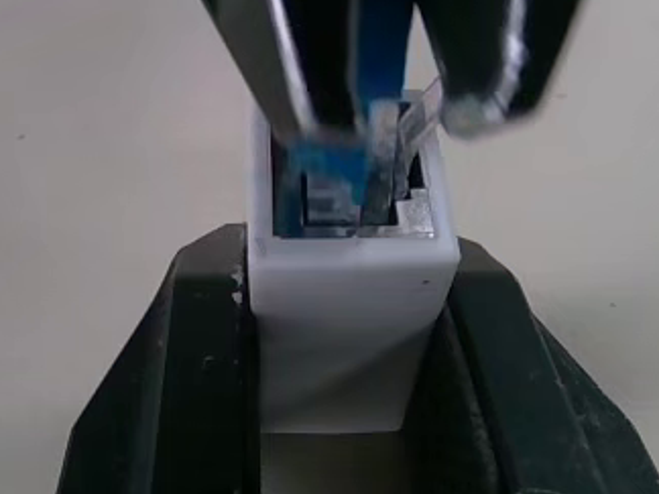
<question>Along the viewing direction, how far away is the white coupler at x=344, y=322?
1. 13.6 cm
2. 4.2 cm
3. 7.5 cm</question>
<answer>3</answer>
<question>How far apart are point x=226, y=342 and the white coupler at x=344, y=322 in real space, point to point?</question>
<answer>1.2 cm</answer>
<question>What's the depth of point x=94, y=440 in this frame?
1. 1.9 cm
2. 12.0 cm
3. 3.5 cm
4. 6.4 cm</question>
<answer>4</answer>
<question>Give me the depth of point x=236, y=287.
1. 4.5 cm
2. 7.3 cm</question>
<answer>2</answer>
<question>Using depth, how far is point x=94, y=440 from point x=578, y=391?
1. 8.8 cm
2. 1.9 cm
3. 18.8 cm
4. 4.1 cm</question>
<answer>4</answer>
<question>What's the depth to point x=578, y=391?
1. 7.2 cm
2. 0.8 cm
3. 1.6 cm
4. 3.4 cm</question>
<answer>1</answer>
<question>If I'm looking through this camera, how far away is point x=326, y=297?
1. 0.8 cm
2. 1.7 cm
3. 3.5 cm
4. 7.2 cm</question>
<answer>4</answer>
